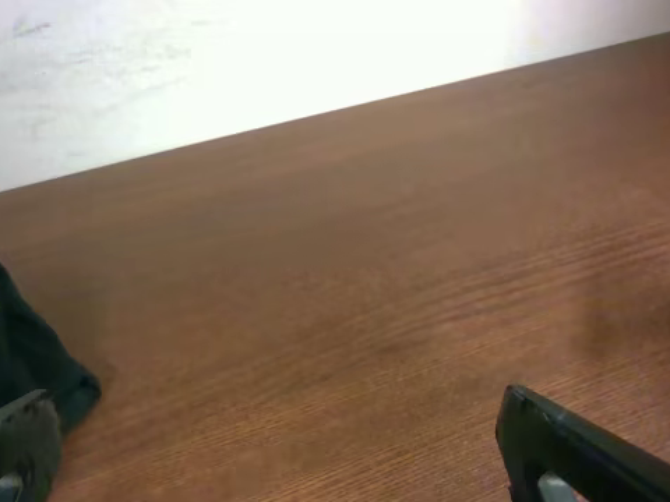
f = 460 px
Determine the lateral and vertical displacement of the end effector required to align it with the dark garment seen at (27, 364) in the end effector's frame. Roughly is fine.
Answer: Left by 16 centimetres; down by 12 centimetres.
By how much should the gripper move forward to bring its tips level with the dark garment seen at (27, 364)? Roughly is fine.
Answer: About 15 centimetres.
